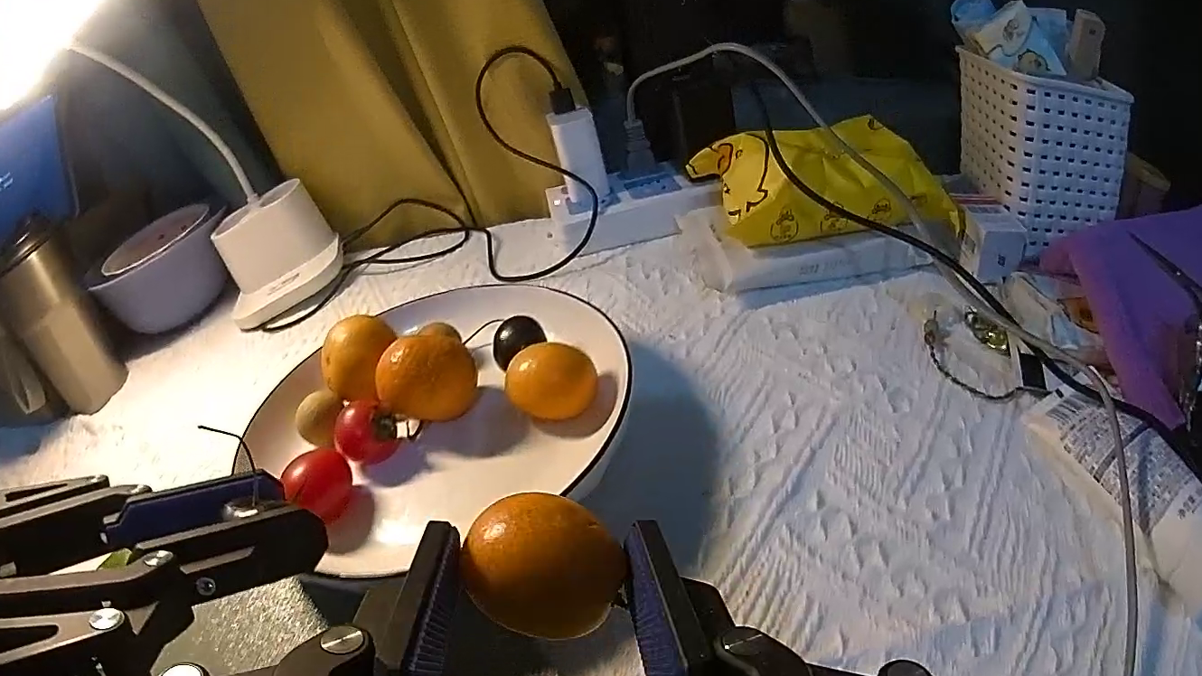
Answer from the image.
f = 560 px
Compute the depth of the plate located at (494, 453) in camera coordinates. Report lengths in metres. 0.227
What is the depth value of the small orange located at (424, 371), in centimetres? 22.1
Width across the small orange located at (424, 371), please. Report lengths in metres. 0.043
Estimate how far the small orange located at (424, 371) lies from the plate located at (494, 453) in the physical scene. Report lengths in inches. 1.7
